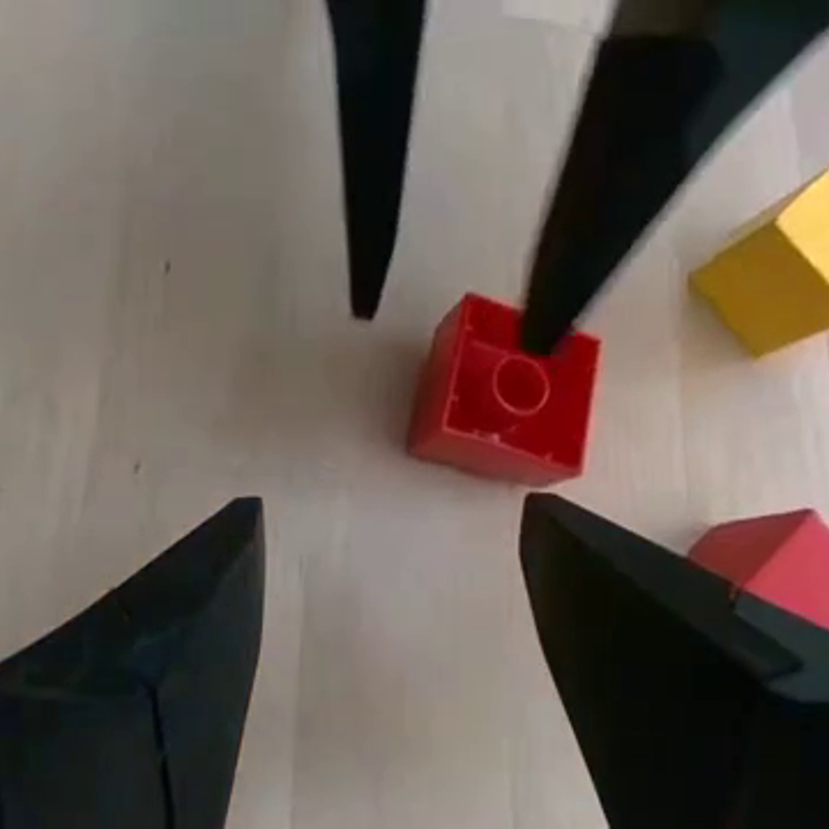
Between the small red studded block located at (x=507, y=390) and the yellow cube located at (x=802, y=259), which has the smaller pixel column number, counting from the image's left edge: the yellow cube located at (x=802, y=259) or the small red studded block located at (x=507, y=390)? the small red studded block
Which side of the yellow cube located at (x=802, y=259), left or right in the image, would need padding to protect it from a sideways knock against the small red studded block located at (x=507, y=390)? left
